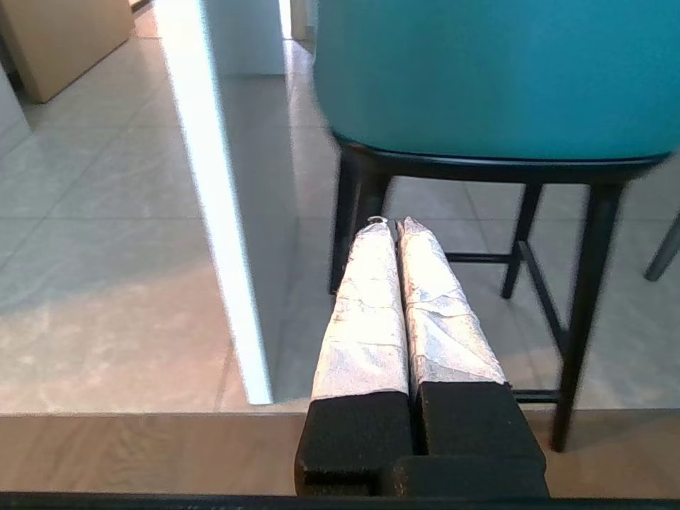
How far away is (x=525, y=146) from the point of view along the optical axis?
0.400 meters

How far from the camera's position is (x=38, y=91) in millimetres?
1864

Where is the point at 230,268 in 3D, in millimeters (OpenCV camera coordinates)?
(-145, 18, 615)

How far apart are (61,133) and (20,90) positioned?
447 mm

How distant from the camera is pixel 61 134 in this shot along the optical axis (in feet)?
5.503

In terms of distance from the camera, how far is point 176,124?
1.740 m

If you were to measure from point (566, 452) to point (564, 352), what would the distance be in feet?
0.754

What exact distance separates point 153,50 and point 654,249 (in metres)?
2.408

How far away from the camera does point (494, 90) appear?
0.358 meters

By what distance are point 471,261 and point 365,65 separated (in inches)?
25.99

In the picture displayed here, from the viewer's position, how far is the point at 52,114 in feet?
5.932

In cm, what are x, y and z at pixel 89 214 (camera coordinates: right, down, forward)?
(-69.5, -11.3, 129.2)

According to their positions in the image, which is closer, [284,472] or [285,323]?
[284,472]

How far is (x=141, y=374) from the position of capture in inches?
34.62

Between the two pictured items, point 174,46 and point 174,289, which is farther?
point 174,289

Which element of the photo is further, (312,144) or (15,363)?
(312,144)

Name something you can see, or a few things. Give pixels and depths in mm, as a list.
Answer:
- teal stool [528, 78]: 350 mm

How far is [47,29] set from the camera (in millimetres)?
1903
